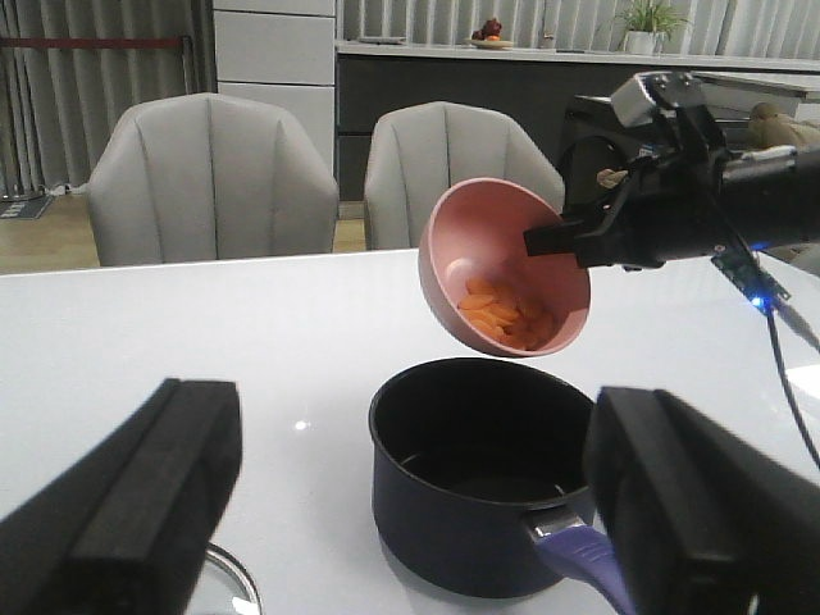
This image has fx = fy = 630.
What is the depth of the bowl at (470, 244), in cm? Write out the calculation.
Actual size ~ 12.9 cm
Opposite edges: (456, 185), (540, 353)
Size in pixels = sqrt((540 - 456)**2 + (353 - 185)**2) = 188 px
Depth = focal length * actual size / size in pixels = 630 * 12.9 / 188 = 43.2 cm
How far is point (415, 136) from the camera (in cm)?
142.4
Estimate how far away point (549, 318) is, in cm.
46.1
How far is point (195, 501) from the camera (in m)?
0.080
